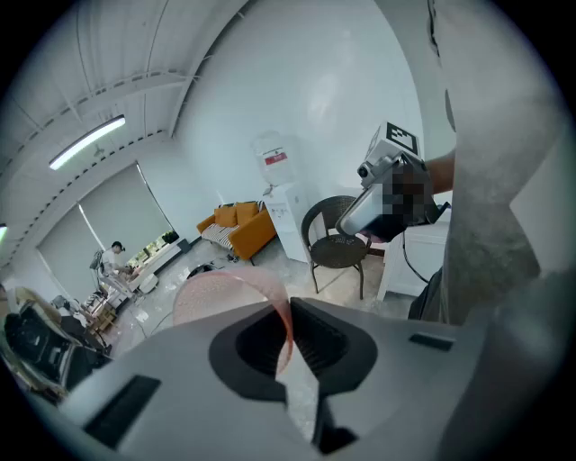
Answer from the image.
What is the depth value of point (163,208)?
I'd estimate 8.2 feet.

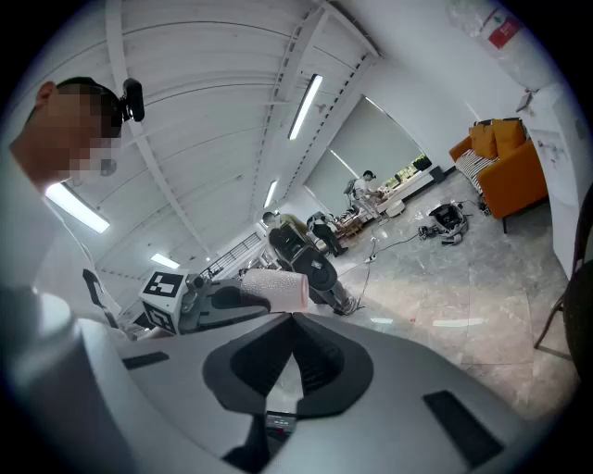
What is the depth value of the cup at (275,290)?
I'd estimate 0.7 feet.

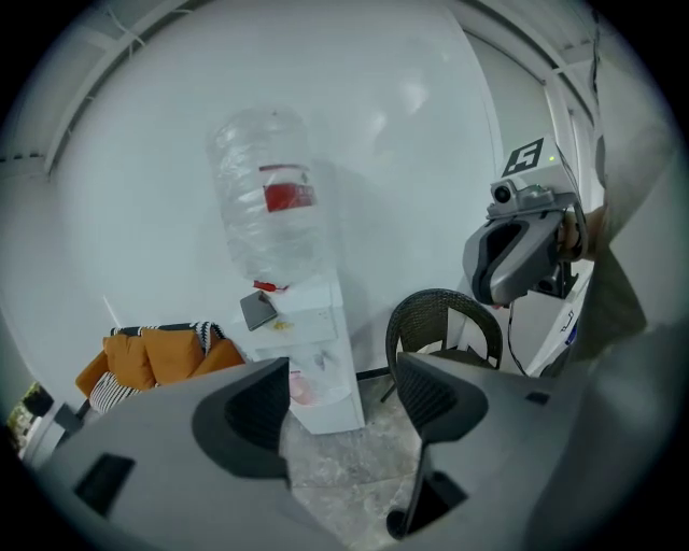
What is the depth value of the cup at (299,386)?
I'd estimate 1.7 feet.

